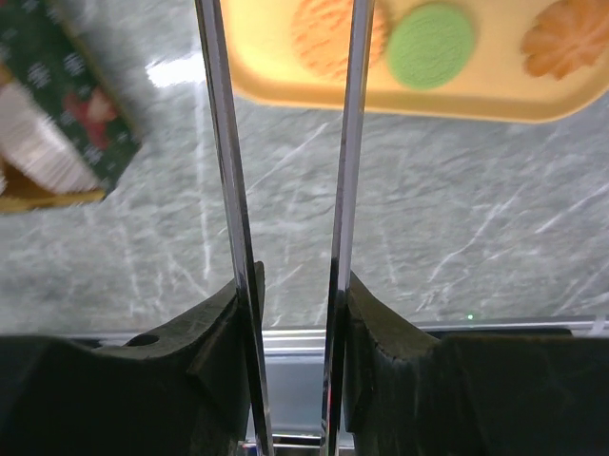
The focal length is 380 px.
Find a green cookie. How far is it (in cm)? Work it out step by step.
Position in the image: (429, 43)
Opposite edges: (398, 23), (461, 69)
Size in the image = sqrt((461 - 398)^2 + (69 - 23)^2) = 78 px
Real size ≈ 4.3 cm
Depth = focal length * real size / size in the image = 380 * 4.3 / 78 = 20.9 cm
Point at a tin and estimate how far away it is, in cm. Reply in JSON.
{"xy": [76, 104], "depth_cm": 21.4}
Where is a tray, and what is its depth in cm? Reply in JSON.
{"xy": [381, 103], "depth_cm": 22.1}
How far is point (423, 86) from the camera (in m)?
0.211
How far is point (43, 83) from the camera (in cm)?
19.4
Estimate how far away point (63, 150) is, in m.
0.254
